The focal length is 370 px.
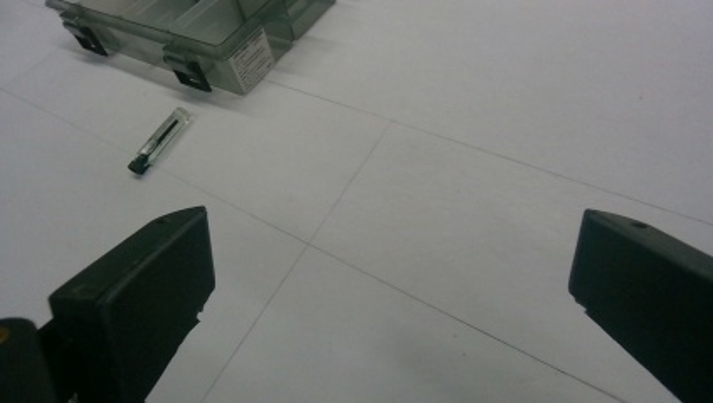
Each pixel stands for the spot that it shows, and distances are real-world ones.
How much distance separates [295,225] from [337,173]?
39mm

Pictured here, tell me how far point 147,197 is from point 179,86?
9.8cm

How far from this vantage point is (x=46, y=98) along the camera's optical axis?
0.279 metres

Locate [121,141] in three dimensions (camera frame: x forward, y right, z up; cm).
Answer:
(24.3, -15.7, 4.0)

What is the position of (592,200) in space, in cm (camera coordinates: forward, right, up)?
(18.3, 11.9, 0.0)

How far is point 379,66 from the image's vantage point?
25.3 centimetres

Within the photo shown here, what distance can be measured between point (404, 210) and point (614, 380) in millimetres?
112

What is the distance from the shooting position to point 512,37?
0.254m

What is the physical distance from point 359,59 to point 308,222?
0.433ft

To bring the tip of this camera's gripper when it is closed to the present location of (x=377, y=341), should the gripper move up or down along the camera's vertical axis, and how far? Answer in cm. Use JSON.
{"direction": "down", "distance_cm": 5.5}

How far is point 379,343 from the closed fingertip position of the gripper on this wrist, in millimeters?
72

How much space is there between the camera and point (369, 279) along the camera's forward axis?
174 mm

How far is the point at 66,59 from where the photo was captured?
30.5cm

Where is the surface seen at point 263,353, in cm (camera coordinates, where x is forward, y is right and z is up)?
(16.2, -4.1, -6.8)

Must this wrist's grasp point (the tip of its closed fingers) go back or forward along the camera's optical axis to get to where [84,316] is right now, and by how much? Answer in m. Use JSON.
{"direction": "back", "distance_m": 0.058}

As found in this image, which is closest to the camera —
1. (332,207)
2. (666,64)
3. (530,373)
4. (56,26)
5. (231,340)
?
(530,373)

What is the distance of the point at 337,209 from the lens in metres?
0.196

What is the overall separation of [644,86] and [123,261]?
275 mm

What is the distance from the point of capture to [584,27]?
251mm

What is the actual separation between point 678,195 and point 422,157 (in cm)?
12.7

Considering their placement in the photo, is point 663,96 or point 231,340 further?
point 663,96

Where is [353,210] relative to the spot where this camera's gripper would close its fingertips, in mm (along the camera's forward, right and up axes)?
(82, -10, 1)

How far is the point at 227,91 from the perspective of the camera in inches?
10.08

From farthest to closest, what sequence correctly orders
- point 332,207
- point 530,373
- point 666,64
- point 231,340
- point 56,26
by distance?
point 56,26, point 666,64, point 332,207, point 231,340, point 530,373

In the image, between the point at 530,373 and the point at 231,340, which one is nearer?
the point at 530,373

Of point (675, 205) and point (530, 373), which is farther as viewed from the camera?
point (675, 205)

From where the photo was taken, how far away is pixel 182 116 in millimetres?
241
